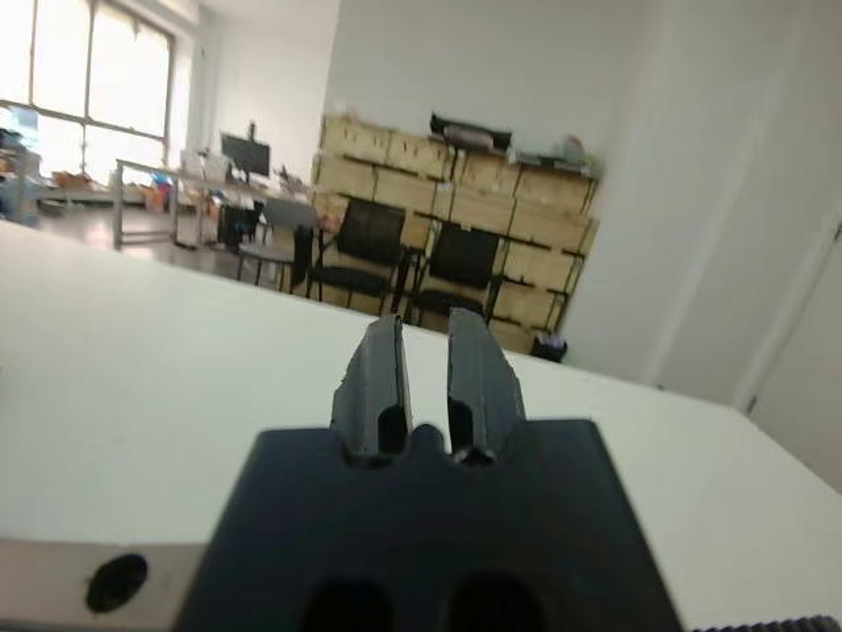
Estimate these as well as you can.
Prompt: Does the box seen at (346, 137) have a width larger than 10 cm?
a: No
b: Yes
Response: b

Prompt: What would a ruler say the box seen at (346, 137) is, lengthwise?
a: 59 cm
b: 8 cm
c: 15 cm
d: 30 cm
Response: a

